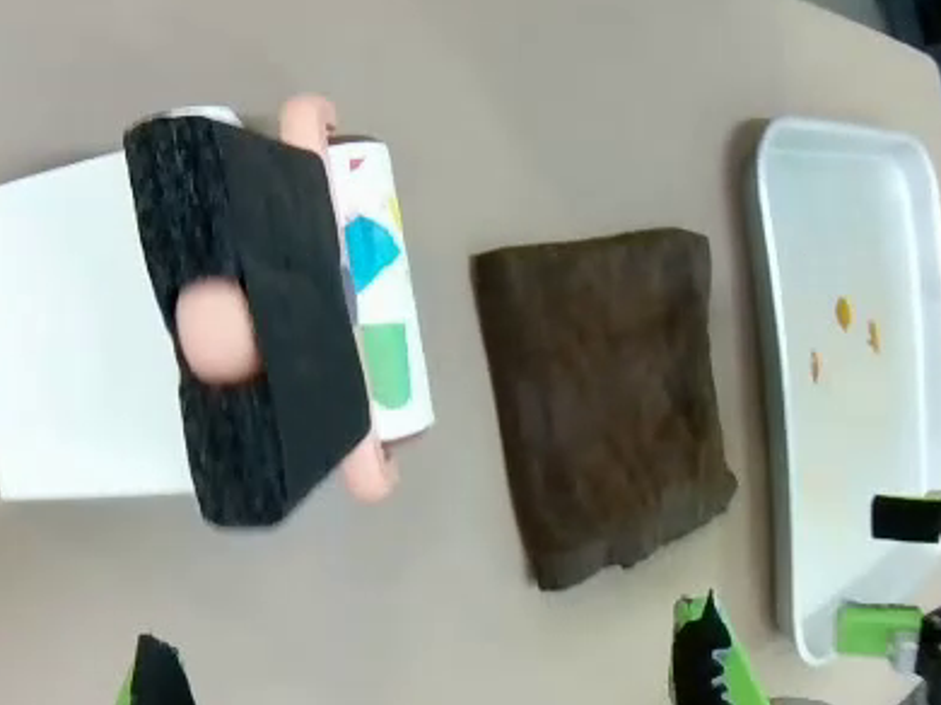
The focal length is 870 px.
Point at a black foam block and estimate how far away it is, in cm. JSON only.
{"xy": [235, 204], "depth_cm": 16.2}
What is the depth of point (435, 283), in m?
0.38
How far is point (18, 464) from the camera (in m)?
0.28
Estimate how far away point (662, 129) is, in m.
0.46
